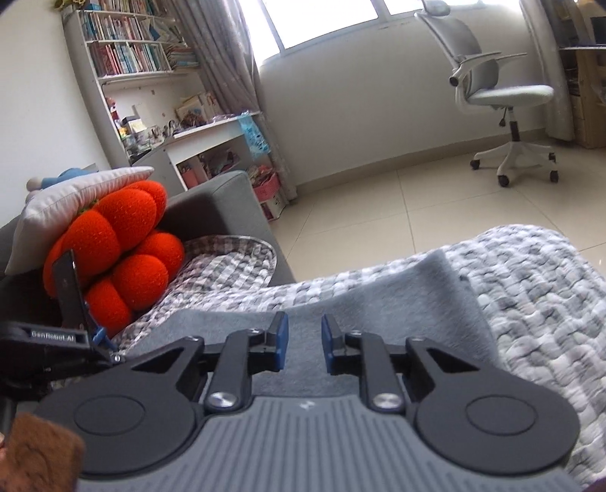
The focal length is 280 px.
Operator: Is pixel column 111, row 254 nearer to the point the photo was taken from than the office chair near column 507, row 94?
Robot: yes
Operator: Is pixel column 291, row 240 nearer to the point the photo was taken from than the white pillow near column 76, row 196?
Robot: no
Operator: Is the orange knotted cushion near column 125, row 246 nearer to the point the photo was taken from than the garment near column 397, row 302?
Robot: no
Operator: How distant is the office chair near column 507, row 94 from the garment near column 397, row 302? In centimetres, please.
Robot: roughly 132.7 centimetres
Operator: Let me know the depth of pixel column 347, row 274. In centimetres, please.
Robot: roughly 34.5 centimetres
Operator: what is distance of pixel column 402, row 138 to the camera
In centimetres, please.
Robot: roughly 173.6 centimetres
